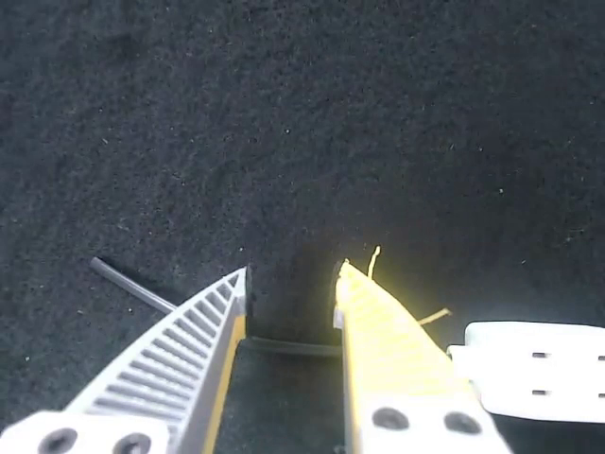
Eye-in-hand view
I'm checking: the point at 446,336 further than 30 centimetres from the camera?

No.

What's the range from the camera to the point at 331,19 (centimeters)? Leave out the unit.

16.7

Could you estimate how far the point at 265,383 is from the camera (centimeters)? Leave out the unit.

14.7

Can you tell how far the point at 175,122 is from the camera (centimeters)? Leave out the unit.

15.7

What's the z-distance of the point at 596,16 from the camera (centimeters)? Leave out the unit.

17.6

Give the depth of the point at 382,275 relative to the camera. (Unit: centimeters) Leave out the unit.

15.4

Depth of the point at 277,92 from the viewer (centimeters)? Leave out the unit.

16.2

